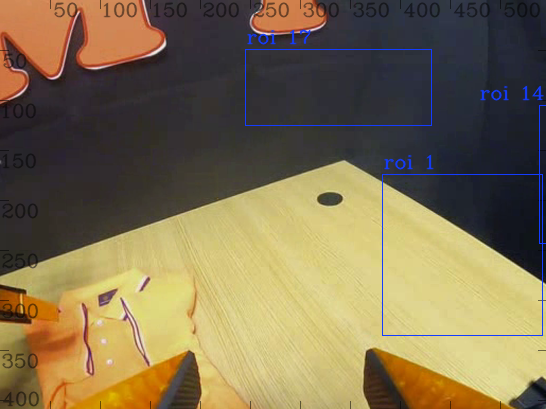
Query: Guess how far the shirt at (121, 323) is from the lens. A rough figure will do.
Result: ~43 cm
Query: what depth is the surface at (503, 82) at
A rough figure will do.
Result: ~64 cm
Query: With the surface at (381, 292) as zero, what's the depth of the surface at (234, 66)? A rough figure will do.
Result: ~13 cm
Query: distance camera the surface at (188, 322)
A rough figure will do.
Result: ~42 cm
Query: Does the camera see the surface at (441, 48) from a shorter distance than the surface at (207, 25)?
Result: Nope
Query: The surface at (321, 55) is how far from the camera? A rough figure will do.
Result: ~63 cm
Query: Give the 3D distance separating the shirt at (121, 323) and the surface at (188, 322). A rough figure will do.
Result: ~11 cm
